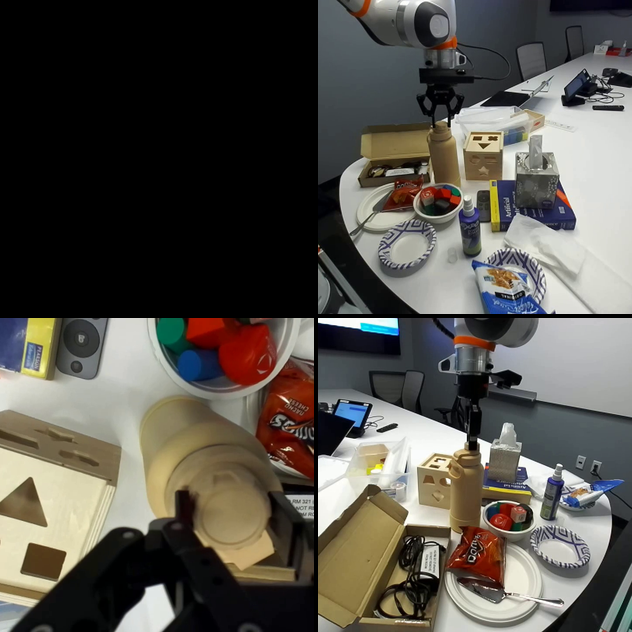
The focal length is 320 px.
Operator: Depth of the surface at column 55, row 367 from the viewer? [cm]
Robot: 36.7 centimetres.
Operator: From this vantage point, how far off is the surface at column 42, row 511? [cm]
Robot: 28.8 centimetres.
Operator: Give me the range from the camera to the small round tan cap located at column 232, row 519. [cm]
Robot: 15.3 centimetres.
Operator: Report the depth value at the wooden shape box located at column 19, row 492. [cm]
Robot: 28.2 centimetres.
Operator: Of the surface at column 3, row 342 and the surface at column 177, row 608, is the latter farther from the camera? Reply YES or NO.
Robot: NO.
